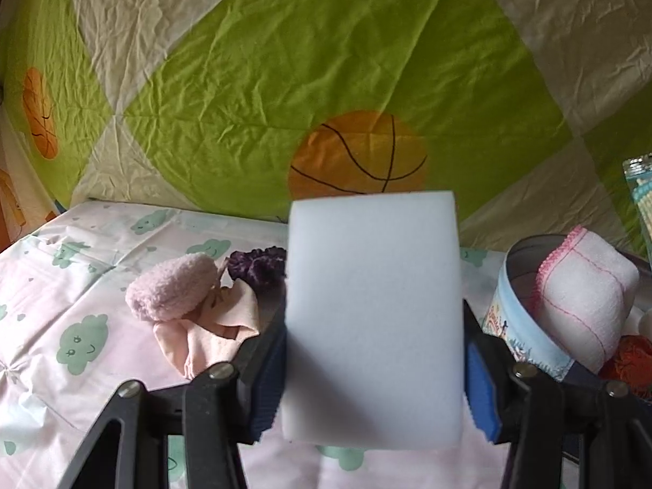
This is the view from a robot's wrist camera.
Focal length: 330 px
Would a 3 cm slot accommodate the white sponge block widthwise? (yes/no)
no
